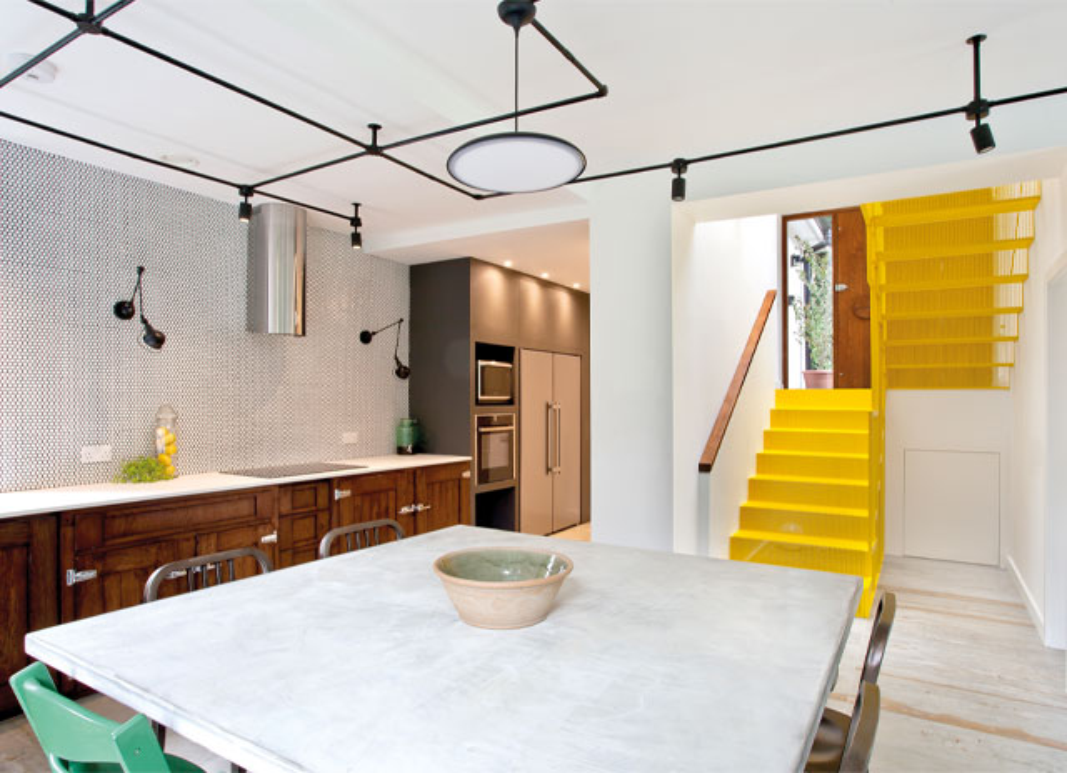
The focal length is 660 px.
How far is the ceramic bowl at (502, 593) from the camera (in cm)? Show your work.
Opposite edges: (433, 567), (573, 567)
Real size ≈ 28.9 cm
Apparent size = 573 − 433 = 140 px
Depth = focal length × real size / apparent size = 660 × 28.9 / 140 = 136.2 cm
